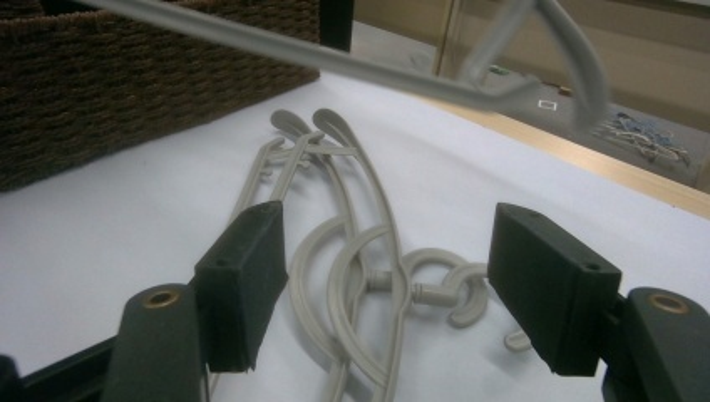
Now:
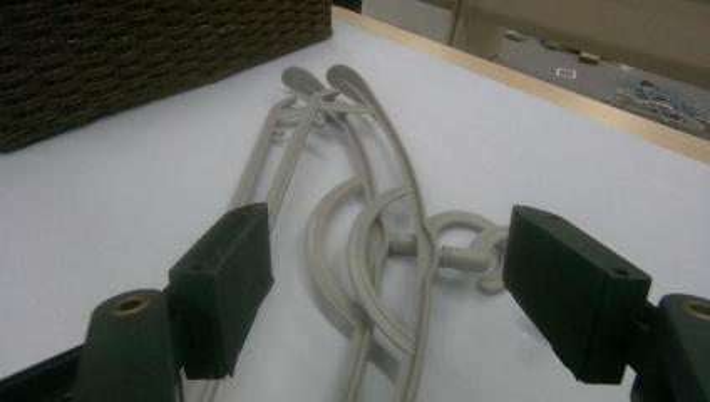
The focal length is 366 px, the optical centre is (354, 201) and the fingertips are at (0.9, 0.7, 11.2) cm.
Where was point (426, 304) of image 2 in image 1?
[398, 337]
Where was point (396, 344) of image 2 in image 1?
[369, 376]
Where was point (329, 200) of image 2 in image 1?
[312, 237]
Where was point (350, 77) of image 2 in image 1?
[335, 121]
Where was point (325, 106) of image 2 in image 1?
[311, 148]
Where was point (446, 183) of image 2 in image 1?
[421, 221]
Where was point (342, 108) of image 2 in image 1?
[326, 150]
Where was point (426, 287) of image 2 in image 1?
[399, 320]
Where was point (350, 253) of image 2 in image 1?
[330, 289]
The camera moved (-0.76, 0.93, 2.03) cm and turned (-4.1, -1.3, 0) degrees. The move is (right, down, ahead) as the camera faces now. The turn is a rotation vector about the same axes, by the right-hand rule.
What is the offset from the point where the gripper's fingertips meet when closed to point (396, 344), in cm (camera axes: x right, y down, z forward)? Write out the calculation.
Match in image 1: (369, 376)
Lens distortion: small
With the camera's turn undone = (369, 376) rotated by (4.1, 1.3, 0) degrees = (377, 345)
Shift in x = 377 - 396 = -19 px
Pixels from centre = 377 - 354 = 23 px
Depth = (focal length × move right - pixels from centre × move ahead) / shift = (366 × (-0.76) - 23 × 2.03) / (-19) = (-278.16 - 46.69) / (-19) = -324.85 / (-19) = 17.1 cm
Right of the camera = (x - centre x) × depth / focal length = (396 - 354) × 17.1 / 366 = 2.0 cm
Down from the camera = (y - centre y) × depth / focal length = (344 - 201) × 17.1 / 366 = 6.7 cm
From the fingertips = (right, down, depth) - fingertips = (2.0, 6.7, 17.1) - (0.9, 0.7, 11.2) = (1.1, 6.0, 5.9) cm
Between the fingers? no
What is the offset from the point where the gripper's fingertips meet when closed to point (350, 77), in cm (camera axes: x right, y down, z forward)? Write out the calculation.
Match in image 1: (335, 121)
Lens distortion: small
With the camera's turn undone = (335, 121) rotated by (4.1, 1.3, 0) degrees = (343, 93)
Shift in y = 93 - 77 = 16 px
Pixels from centre = 93 - 201 = -108 px
Depth = (focal length × move down - pixels from centre × move ahead) / shift = (366 × 0.93 - (-108) × 2.03) / 16 = (340.38 - (-219.24)) / 16 = 559.62 / 16 = 35.0 cm
Right of the camera = (x - centre x) × depth / focal length = (350 - 354) × 35.0 / 366 = -0.4 cm
Down from the camera = (y - centre y) × depth / focal length = (77 - 201) × 35.0 / 366 = -11.9 cm
From the fingertips = (right, down, depth) - fingertips = (-0.4, -11.9, 35.0) - (0.9, 0.7, 11.2) = (-1.3, -12.6, 23.8) cm
Between the fingers? no
